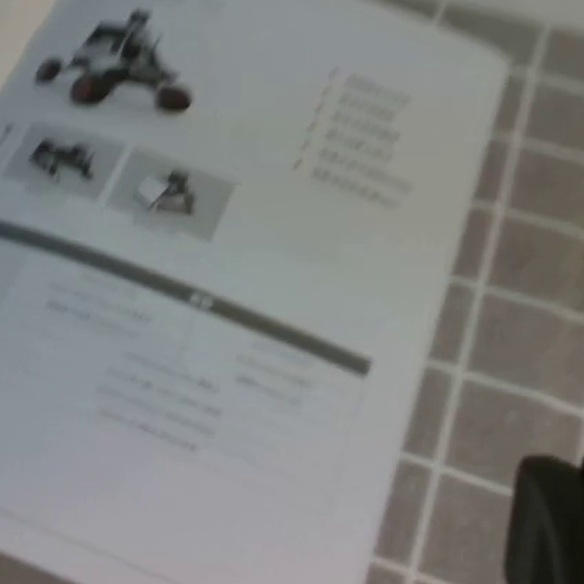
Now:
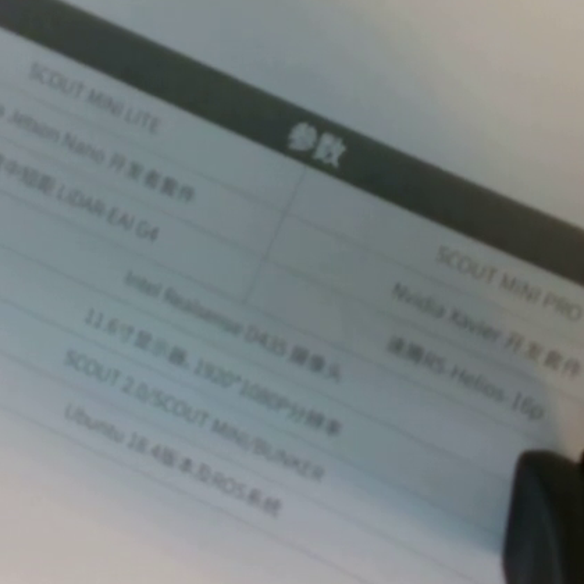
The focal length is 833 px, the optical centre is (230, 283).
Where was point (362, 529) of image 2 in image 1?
[218, 459]
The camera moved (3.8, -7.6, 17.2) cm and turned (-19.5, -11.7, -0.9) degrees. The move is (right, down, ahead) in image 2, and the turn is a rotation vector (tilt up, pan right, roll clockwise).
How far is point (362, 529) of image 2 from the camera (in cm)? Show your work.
Same point in image 1: (218, 459)
Lens distortion: small
With the camera's turn undone = (218, 459) rotated by (19.5, 11.7, 0.9) degrees = (390, 173)
Disparity in y = 173 - 529 = -356 px
Pixels from centre = 173 - 283 = -110 px
Depth = (focal length * move down - pixels from centre * move ahead) / disparity = (833 * (-7.6) - (-110) * 17.2) / (-356) = (-6330.8 - (-1892)) / (-356) = -4438.8 / (-356) = 12.5 cm
